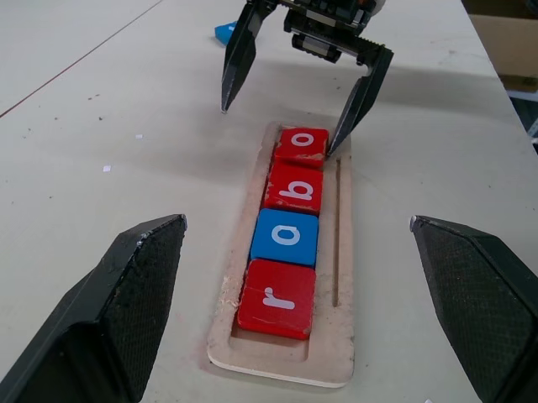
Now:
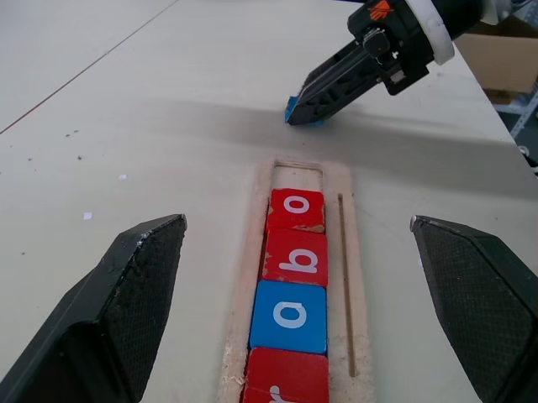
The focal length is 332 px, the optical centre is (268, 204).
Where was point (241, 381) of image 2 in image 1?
[236, 304]
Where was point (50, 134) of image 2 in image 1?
[74, 97]
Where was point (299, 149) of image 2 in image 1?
[304, 117]
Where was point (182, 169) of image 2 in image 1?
[194, 130]
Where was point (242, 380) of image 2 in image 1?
[237, 304]
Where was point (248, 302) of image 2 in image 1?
[246, 243]
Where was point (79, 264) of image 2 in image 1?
[99, 207]
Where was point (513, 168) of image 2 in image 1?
[512, 141]
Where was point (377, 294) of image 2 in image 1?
[364, 243]
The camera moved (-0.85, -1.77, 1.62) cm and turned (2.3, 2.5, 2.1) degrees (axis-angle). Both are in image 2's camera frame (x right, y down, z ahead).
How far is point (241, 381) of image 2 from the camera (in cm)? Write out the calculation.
In image 1: (236, 304)
Lens distortion: small
With the camera's turn undone = (236, 304) rotated by (-2.3, -2.5, -2.1) degrees = (225, 321)
Disparity in y = 321 - 381 = -60 px
Pixels from centre = 321 - 204 = 117 px
Depth = (focal length * move down - pixels from centre * move ahead) / disparity = (332 * (-1.77) - 117 * 1.62) / (-60) = (-587.64 - 189.54) / (-60) = -777.18 / (-60) = 13.0 cm
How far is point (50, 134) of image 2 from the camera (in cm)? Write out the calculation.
In image 1: (74, 97)
Lens distortion: small
With the camera's turn undone = (74, 97) rotated by (-2.3, -2.5, -2.1) degrees = (53, 116)
Disparity in y = 116 - 134 = -18 px
Pixels from centre = 116 - 204 = -88 px
Depth = (focal length * move down - pixels from centre * move ahead) / disparity = (332 * (-1.77) - (-88) * 1.62) / (-18) = (-587.64 - (-142.56)) / (-18) = -445.08 / (-18) = 24.7 cm
